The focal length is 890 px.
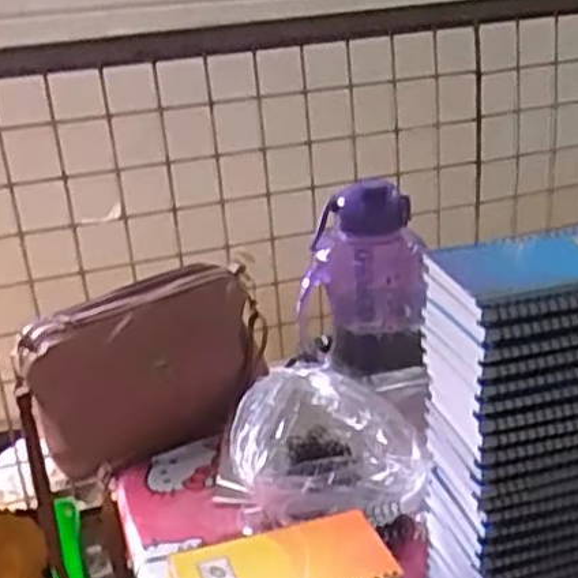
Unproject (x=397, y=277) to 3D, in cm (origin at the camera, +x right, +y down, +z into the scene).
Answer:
(11.2, -1.2, 91.2)

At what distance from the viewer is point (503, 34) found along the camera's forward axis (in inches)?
42.40

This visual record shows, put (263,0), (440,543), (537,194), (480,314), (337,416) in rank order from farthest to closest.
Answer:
(263,0) → (537,194) → (337,416) → (440,543) → (480,314)

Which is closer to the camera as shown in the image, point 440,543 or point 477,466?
point 477,466

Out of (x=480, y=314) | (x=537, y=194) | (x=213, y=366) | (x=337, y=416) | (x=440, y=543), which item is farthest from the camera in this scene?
(x=537, y=194)

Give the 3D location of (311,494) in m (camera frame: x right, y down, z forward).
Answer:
(0.018, 0.162, 0.694)

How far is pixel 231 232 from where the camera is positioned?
1.03 meters

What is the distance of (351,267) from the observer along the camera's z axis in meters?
0.92

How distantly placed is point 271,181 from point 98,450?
14.10 inches

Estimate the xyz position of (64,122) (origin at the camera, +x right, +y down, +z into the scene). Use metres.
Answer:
(-0.227, -0.169, 0.924)

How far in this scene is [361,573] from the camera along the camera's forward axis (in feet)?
1.73

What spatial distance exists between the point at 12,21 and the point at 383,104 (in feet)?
4.58

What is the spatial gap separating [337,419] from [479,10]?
55.5cm

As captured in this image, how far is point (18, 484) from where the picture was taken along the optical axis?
40.84 inches

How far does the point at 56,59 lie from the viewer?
2.952 ft

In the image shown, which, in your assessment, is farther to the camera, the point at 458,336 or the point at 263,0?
the point at 263,0

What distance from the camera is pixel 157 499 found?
83.4 cm

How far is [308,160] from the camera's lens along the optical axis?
3.346 feet

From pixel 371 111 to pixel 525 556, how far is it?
2.000 ft

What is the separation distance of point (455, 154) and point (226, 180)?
29.2 cm

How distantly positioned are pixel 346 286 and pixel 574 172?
1.374 feet

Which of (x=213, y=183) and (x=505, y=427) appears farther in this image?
(x=213, y=183)

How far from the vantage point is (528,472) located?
0.54m
